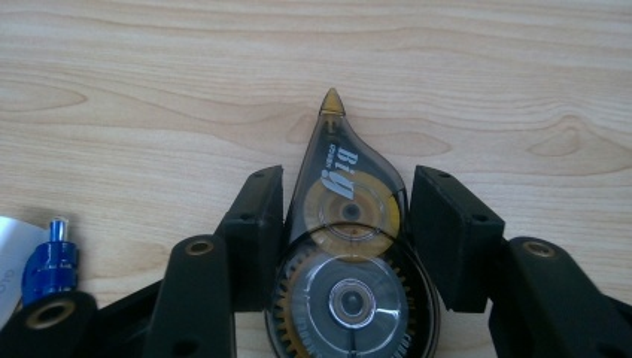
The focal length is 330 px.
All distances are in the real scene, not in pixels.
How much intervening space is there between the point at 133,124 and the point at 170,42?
49 mm

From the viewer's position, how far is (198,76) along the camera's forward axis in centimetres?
15.0

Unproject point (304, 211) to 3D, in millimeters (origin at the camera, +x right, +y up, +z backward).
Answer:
(-3, -9, -88)

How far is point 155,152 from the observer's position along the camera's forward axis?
0.441 ft

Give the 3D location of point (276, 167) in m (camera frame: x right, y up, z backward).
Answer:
(-0.013, 0.004, -0.106)

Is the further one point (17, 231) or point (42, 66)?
point (42, 66)

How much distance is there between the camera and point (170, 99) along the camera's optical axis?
146 millimetres

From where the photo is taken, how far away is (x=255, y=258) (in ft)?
0.24

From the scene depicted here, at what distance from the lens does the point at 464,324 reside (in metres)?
0.09

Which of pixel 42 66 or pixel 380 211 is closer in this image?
pixel 380 211

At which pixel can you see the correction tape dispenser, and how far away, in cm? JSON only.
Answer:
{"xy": [343, 246], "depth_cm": 8.3}

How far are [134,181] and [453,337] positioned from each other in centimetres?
12.6

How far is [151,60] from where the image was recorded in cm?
15.7

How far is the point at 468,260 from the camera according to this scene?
7.1cm

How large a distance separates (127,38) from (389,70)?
134mm

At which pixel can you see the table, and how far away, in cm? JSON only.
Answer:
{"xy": [447, 67], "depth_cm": 14.1}

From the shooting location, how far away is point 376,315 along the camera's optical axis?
0.08 metres

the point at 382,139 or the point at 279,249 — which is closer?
the point at 279,249

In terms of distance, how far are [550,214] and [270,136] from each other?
106mm
